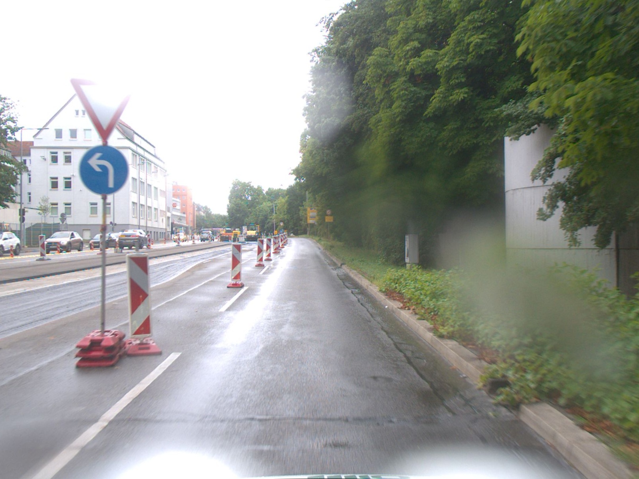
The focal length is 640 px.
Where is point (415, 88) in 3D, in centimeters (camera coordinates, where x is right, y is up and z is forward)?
(315, 472, 2114)

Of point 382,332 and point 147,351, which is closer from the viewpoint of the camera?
point 147,351

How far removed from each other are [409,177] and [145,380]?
17.1 m

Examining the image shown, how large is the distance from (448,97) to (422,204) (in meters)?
4.10

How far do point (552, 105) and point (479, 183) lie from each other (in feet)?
41.9

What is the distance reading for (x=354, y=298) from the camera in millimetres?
15480

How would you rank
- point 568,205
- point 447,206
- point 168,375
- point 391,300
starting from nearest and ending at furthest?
point 168,375, point 391,300, point 568,205, point 447,206

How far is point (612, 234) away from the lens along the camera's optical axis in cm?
1282

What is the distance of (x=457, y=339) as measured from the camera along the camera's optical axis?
28.7ft

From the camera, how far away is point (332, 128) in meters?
31.9

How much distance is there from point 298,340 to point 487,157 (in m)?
11.8

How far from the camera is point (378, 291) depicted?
1617cm

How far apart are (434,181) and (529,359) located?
1501cm

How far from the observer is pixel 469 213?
21930 millimetres

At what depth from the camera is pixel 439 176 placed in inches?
805

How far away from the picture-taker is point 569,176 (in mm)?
15231

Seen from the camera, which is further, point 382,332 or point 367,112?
point 367,112

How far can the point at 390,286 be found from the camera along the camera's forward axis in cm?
1596

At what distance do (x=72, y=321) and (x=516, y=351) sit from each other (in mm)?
7969

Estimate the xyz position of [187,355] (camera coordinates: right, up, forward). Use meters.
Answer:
(-1.70, -1.43, 8.35)

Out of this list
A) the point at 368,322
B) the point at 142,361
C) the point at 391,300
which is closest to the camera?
the point at 142,361

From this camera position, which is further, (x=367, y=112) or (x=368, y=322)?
(x=367, y=112)

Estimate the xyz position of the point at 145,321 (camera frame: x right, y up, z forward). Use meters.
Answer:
(-2.33, -1.05, 8.65)
